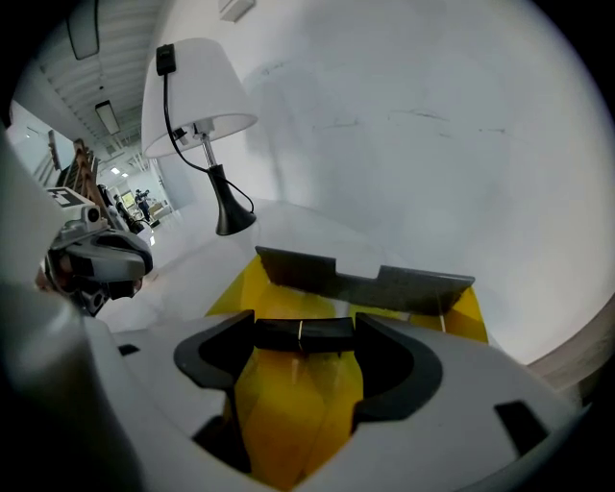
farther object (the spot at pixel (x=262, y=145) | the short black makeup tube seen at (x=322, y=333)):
The spot at pixel (x=262, y=145)
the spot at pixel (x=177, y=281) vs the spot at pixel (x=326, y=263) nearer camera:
The spot at pixel (x=326, y=263)
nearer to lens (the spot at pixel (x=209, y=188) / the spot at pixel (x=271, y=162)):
The spot at pixel (x=271, y=162)
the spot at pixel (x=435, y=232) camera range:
0.20 metres
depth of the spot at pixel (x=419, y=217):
0.20 metres
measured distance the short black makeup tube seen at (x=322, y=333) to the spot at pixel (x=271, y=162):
0.37 metres
